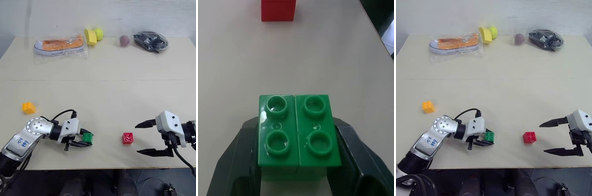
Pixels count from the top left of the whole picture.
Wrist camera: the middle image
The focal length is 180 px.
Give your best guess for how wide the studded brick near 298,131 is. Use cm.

3.2 cm

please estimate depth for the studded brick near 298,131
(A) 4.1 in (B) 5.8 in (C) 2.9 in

C

